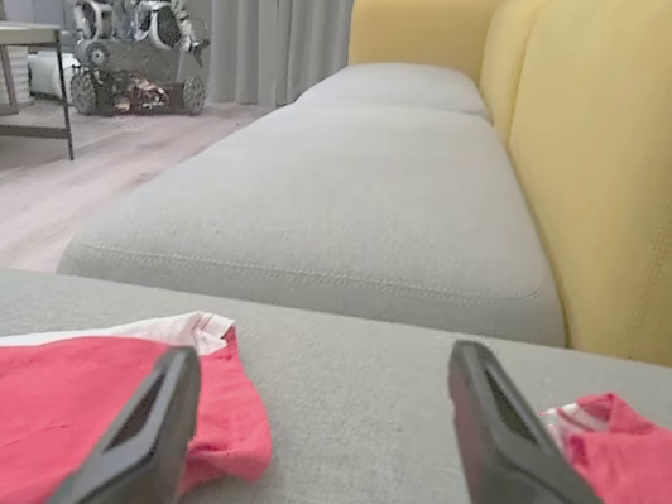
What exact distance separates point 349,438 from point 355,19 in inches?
111.37

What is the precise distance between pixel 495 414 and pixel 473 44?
2.790 metres

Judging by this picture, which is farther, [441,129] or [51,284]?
[441,129]

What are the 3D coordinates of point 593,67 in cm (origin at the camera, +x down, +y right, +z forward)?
(-21.7, 30.5, 77.2)

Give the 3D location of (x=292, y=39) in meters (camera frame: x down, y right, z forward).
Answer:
(-1.214, -0.255, 3.723)

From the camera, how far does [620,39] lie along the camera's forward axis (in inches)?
26.69

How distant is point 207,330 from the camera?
368 millimetres

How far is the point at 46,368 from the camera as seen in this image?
0.985ft

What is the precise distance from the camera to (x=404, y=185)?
0.847 meters

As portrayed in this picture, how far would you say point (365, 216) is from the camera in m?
0.713

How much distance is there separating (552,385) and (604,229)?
0.280 metres

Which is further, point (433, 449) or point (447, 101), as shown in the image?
point (447, 101)

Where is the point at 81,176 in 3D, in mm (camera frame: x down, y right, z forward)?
(-257, -872, 2140)

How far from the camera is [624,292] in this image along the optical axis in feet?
1.856

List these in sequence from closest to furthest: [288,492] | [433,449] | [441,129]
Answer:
1. [288,492]
2. [433,449]
3. [441,129]

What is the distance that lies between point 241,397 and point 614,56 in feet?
1.931

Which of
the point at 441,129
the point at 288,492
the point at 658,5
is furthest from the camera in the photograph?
the point at 441,129

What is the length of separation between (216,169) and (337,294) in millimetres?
330

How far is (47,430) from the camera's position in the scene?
26.4 cm

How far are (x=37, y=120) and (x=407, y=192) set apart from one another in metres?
2.756

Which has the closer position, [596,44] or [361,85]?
[596,44]

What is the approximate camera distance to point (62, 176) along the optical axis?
2124 mm

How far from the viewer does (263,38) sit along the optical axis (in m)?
3.747
